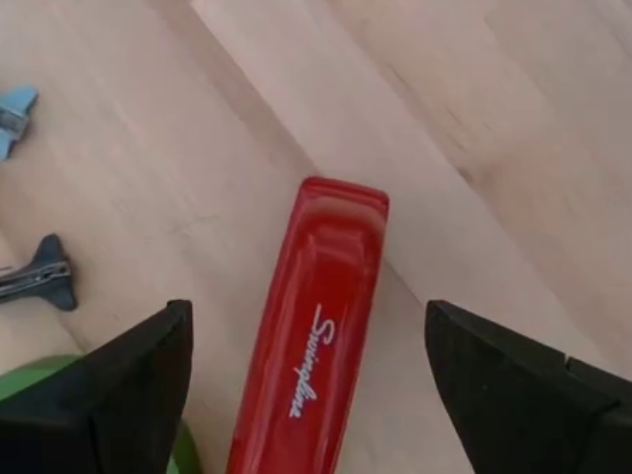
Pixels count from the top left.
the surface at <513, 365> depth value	75 mm
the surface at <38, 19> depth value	206 mm
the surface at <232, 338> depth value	202 mm
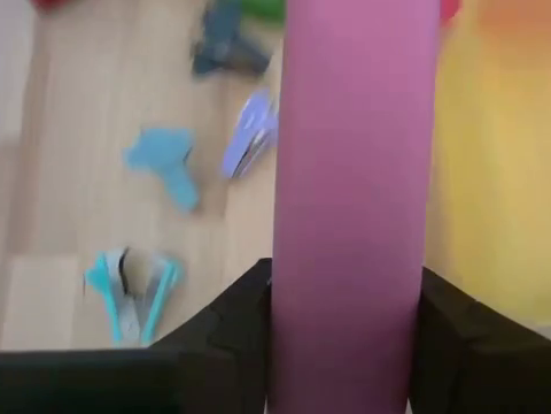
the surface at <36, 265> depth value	237 mm
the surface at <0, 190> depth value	248 mm
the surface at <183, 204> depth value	226 mm
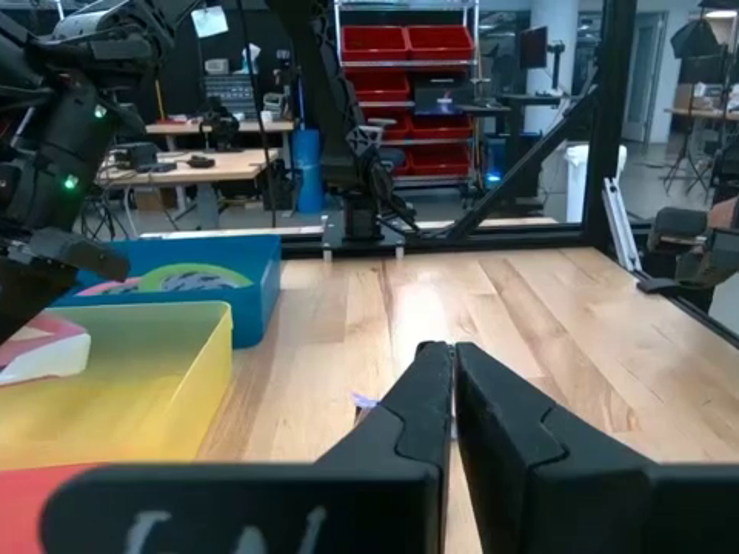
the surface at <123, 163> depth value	2055 mm
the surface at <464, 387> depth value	86 mm
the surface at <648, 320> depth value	512 mm
